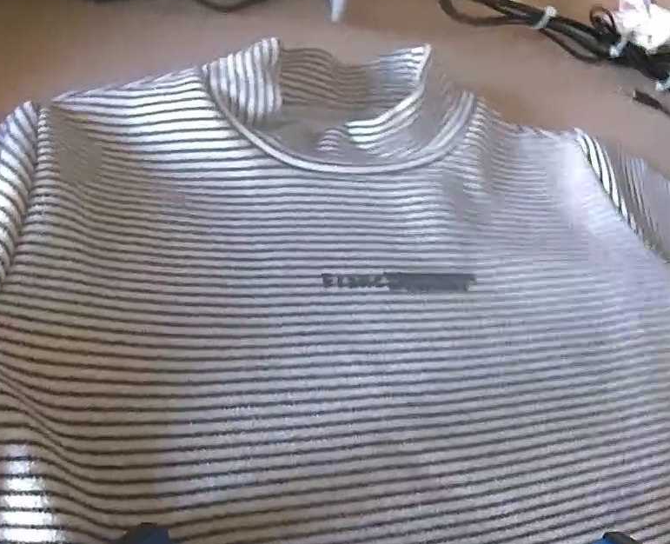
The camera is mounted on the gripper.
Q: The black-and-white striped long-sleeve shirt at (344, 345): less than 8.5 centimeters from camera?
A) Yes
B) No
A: B
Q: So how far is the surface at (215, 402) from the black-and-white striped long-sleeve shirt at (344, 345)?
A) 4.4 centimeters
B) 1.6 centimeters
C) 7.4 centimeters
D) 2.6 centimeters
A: A
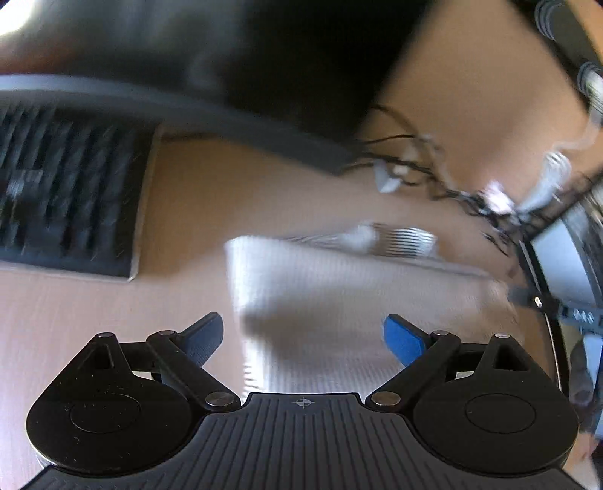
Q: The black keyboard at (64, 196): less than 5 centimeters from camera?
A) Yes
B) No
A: B
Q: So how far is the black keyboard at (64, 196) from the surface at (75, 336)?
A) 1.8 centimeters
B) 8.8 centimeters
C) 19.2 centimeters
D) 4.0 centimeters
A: B
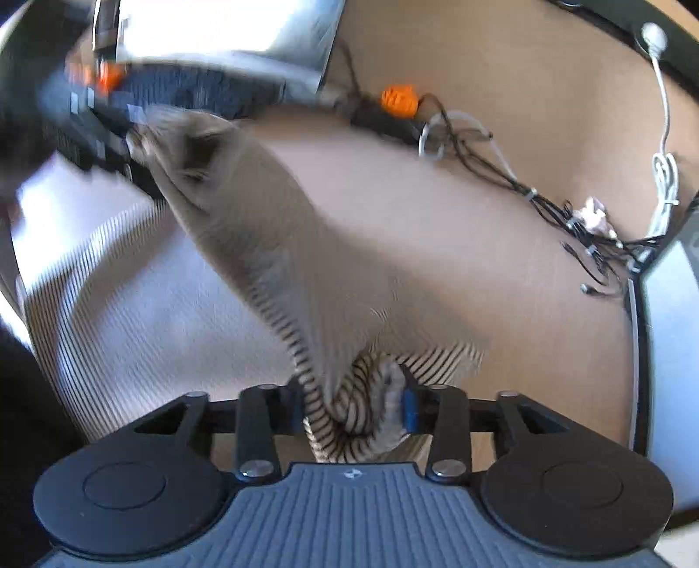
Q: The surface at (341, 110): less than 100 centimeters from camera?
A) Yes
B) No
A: A
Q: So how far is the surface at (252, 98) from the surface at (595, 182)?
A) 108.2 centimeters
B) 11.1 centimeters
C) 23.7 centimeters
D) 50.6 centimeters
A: D
